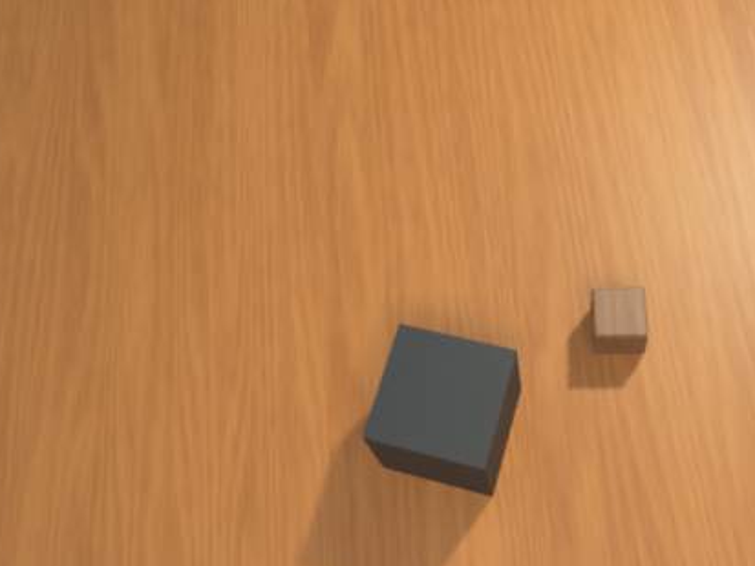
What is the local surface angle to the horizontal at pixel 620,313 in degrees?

0

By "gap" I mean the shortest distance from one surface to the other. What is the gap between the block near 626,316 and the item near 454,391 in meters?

0.028

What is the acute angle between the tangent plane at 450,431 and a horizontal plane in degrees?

0

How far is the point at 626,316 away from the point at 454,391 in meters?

0.067

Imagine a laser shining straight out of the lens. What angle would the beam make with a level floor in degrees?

63

